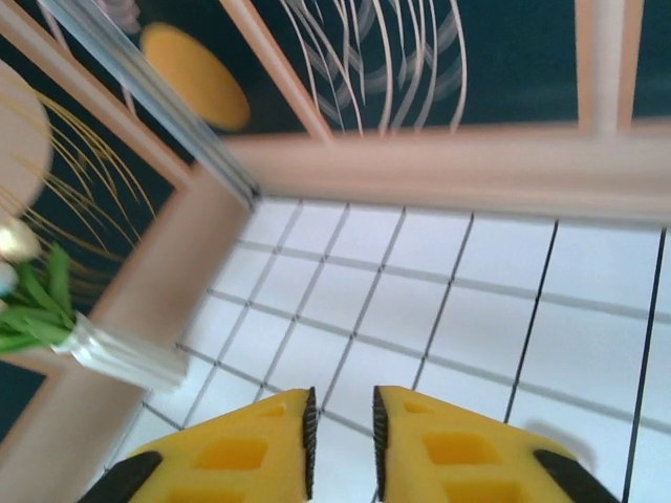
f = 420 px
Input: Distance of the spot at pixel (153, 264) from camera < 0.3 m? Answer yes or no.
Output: No.
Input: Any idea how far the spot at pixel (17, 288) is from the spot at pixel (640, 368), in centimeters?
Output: Close to 62.2 cm.
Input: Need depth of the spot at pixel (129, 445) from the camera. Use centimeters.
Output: Around 61.1 cm.
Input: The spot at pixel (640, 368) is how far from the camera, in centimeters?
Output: 37.4 cm, roughly.
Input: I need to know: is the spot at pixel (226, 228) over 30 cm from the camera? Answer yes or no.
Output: Yes.
